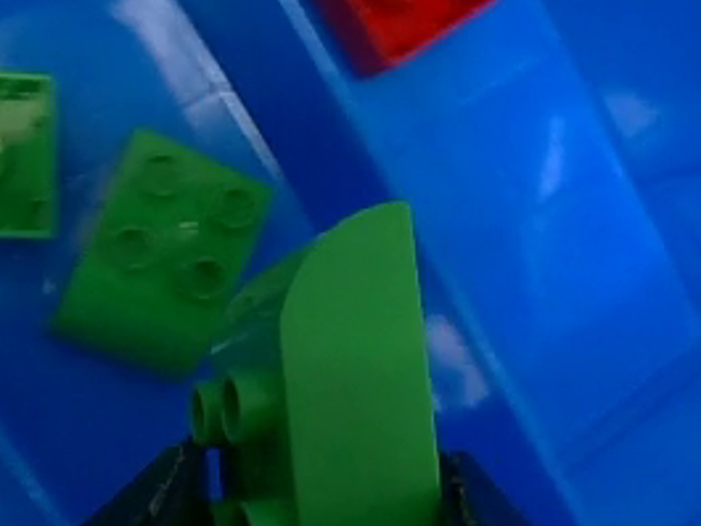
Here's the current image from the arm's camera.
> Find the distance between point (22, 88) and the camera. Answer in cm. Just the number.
20.5
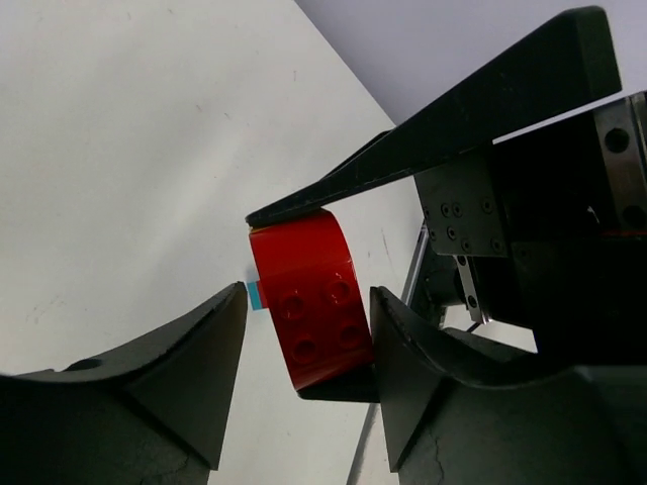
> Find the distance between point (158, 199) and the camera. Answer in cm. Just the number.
39.9
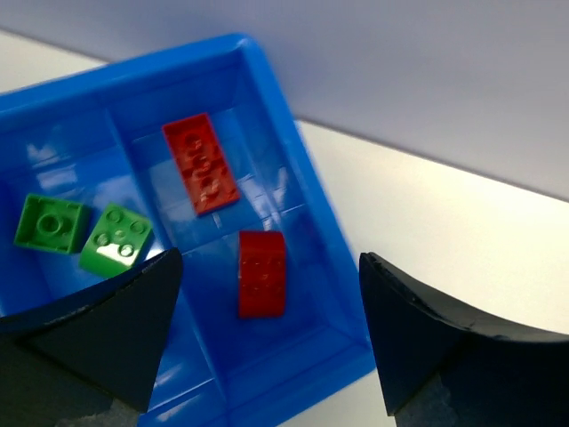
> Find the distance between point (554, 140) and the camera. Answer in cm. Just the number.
24.0
